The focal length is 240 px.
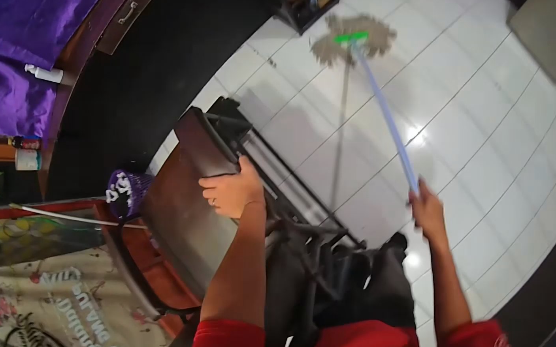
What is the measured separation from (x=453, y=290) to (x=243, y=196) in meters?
0.415

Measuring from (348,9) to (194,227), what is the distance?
4.576 feet

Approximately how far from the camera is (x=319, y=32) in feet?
4.037

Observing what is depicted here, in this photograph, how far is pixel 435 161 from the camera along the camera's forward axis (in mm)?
974

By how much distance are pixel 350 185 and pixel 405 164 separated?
0.698 meters

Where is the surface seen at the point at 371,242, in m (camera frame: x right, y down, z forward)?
(0.484, 0.369, 1.175)

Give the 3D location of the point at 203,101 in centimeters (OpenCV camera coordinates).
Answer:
(-49.8, -46.5, 149.0)

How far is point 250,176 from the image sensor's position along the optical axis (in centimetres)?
46.0

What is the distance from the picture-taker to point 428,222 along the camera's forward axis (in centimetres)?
36.4

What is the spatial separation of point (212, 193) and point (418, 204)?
0.405 metres

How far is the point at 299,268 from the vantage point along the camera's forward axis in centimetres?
49.2

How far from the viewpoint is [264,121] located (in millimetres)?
1341

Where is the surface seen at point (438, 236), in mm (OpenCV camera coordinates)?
(273, 112, 342)

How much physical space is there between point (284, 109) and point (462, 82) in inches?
44.96

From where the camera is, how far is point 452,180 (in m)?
0.962

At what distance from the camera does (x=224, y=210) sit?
467 millimetres

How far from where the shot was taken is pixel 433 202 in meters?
0.389
